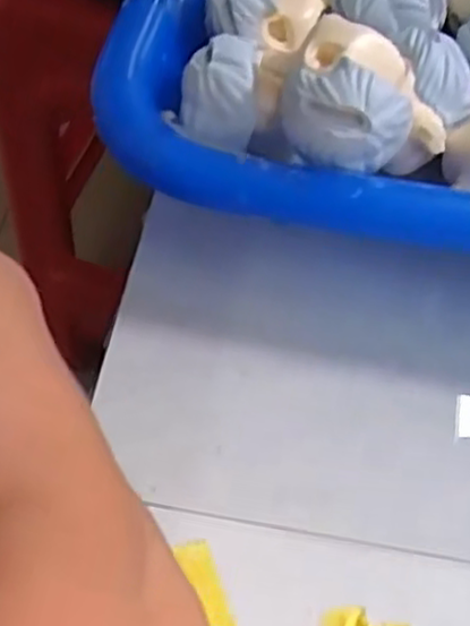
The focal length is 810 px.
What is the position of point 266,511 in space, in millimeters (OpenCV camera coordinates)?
(6, 35, 142)

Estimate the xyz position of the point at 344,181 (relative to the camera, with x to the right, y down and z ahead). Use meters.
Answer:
(0.019, -0.023, 0.141)

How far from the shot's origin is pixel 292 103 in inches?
5.44

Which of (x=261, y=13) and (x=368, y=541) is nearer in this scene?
(x=368, y=541)

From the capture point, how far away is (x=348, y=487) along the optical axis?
0.14 m

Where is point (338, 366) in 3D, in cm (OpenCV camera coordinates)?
(2.0, 1.0, 15.5)

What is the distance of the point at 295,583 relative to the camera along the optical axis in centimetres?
13.7

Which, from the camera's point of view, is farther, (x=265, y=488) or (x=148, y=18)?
(x=148, y=18)

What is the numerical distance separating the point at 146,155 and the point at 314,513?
0.233ft

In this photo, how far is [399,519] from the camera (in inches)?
5.60

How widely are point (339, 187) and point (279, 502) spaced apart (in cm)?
5.7

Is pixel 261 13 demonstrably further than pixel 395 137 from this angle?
Yes

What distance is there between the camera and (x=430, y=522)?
142 mm

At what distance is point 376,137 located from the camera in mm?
137

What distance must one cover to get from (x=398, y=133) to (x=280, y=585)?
0.264ft

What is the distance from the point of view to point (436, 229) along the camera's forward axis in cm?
14.1

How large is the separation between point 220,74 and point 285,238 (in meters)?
0.03

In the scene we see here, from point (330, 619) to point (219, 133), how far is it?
8.7 centimetres

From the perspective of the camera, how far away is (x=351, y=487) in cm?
14.5

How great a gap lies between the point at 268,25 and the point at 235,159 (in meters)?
0.04

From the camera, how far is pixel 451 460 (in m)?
0.15
